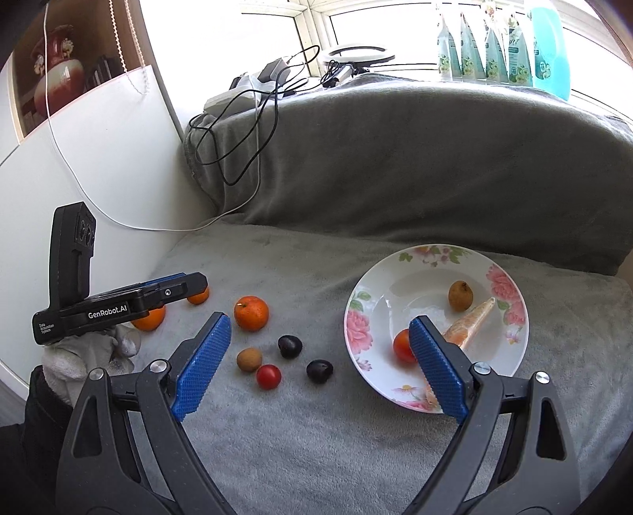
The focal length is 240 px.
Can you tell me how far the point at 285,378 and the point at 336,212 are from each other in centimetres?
24.5

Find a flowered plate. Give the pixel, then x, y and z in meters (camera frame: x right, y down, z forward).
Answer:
[356, 329], at (0.035, 0.071, 0.211)

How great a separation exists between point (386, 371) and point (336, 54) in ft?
2.95

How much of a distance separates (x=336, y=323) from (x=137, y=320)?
28.3 centimetres

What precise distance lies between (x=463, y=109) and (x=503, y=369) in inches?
9.72

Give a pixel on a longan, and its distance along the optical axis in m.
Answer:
(461, 295), 0.205 m

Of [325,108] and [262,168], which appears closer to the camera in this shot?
[325,108]

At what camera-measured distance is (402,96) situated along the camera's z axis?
21.2 centimetres

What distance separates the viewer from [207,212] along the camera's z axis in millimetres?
519

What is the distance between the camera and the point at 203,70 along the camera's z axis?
400 mm

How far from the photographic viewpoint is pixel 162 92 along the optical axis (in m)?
0.35

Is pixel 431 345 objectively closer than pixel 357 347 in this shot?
Yes

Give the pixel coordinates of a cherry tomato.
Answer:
[404, 346]

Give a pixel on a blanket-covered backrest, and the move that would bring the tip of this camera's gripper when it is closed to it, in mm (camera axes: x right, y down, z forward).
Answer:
[435, 159], offset (132, -140, 111)

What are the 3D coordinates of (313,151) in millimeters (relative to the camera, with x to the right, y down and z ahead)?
(-6, -132, 310)

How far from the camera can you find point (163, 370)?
0.211ft

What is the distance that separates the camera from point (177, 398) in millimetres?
58

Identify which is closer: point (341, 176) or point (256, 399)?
point (256, 399)

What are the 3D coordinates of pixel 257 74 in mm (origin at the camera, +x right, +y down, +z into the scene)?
(-116, -336, 369)

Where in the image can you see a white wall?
[99,159]

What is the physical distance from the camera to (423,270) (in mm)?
249

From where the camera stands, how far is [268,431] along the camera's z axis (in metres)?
0.17
